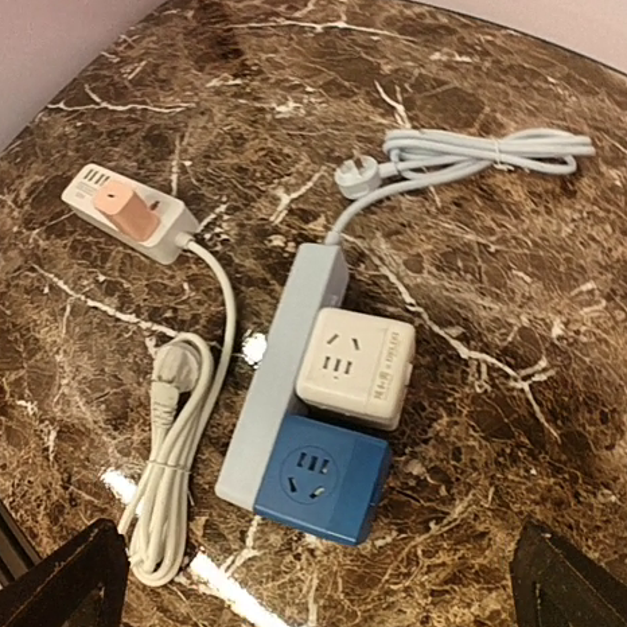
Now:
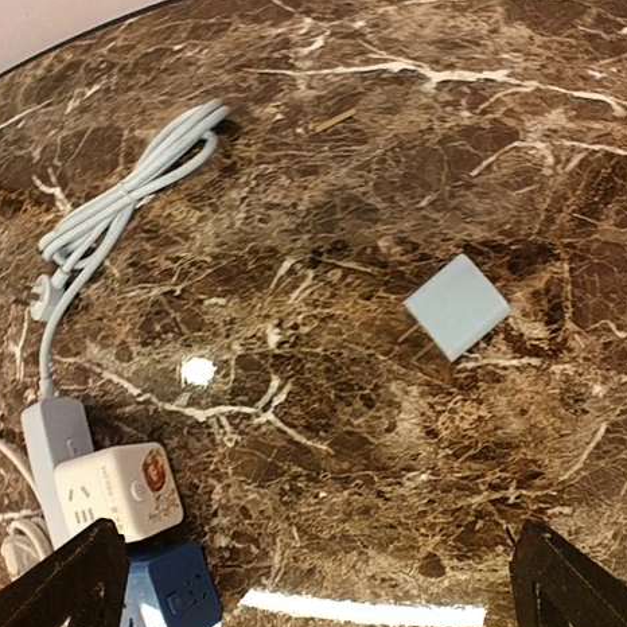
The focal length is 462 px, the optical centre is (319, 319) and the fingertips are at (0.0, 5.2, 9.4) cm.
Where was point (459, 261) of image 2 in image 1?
out of view
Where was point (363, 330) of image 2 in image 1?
[623, 365]
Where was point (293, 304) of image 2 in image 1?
[583, 316]
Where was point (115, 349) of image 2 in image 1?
[406, 255]
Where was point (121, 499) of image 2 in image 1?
[397, 371]
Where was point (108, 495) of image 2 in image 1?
[384, 360]
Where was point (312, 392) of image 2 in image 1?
[568, 387]
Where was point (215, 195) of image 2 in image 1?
[552, 203]
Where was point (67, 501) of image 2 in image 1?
[324, 342]
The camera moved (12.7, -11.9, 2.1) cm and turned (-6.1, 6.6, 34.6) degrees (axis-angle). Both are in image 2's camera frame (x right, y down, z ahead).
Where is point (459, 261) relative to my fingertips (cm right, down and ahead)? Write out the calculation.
Match in image 1: out of view, so can't triangulate
Estimated depth ≈ 23.6 cm
Right of the camera ≈ 7.4 cm
Down from the camera ≈ -3.1 cm
From the fingertips = (right, down, depth) - fingertips = (7.4, -3.1, 23.6) - (0.0, 5.2, 9.4) = (7.4, -8.3, 14.2) cm
Between the fingers? no
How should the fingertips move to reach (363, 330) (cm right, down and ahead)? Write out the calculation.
Match in image 1: (623, 365)
Lens distortion: too large to triangulate
Estimated depth ≈ 26.9 cm
Right of the camera = (x - centre x) * depth / focal length = (363 - 319) * 26.9 / 462 = 2.6 cm
Down from the camera = (y - centre y) * depth / focal length = (330 - 319) * 26.9 / 462 = 0.6 cm
From the fingertips = (right, down, depth) - fingertips = (2.6, 0.6, 26.9) - (0.0, 5.2, 9.4) = (2.6, -4.6, 17.5) cm
Between the fingers? no
